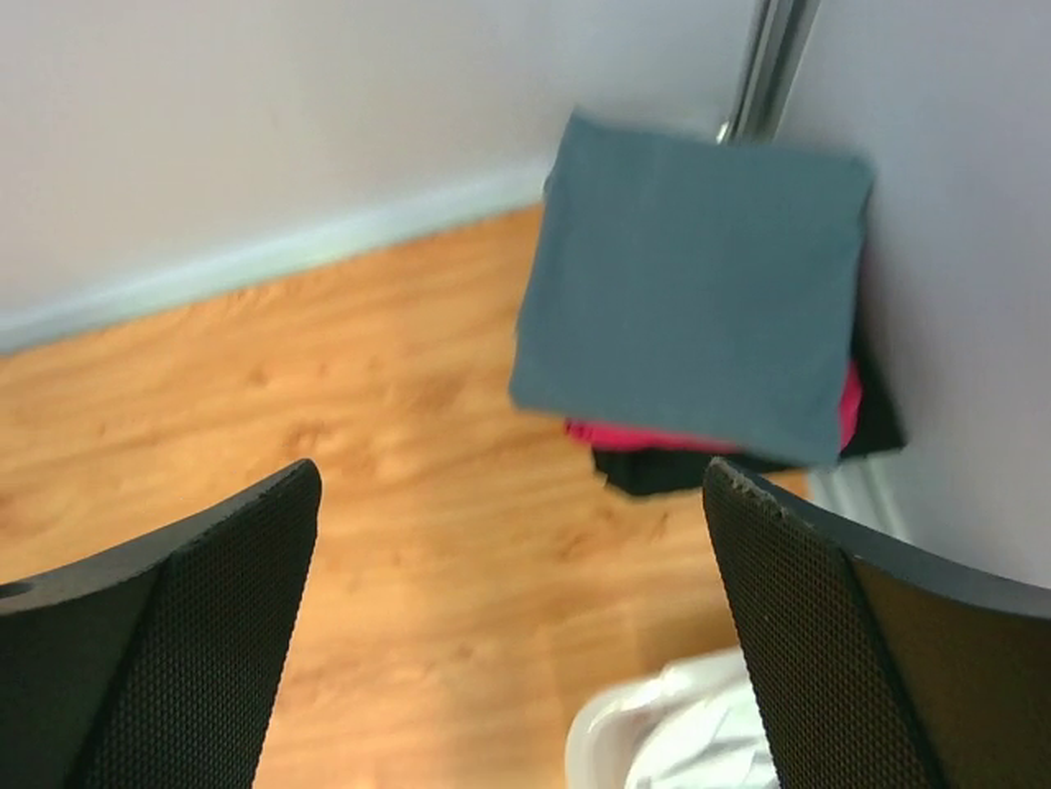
**Give me the width of the cloth at pixel x=687, y=304, please. Reply in plain English.**
The cloth at pixel x=687, y=304: about 20.7 centimeters.

**What's the camera depth reading for the cloth at pixel x=687, y=304? Reply in plain English.**
The camera is 40.9 centimeters from the cloth at pixel x=687, y=304.

